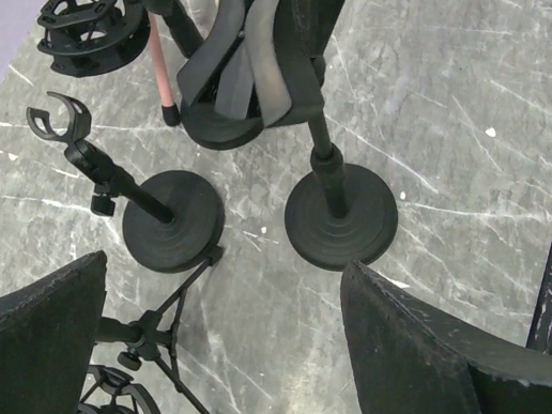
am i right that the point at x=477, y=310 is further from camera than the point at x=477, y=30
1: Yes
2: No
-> 2: No
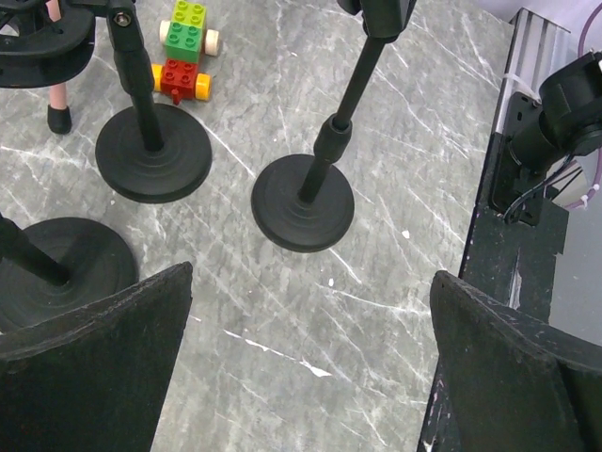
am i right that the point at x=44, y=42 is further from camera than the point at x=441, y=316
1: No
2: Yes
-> 2: Yes
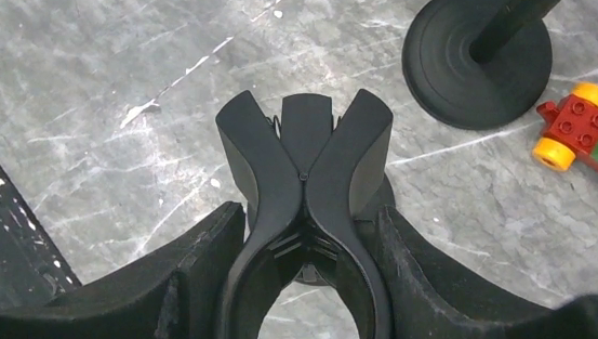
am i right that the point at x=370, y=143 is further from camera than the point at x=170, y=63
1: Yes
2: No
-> 2: No
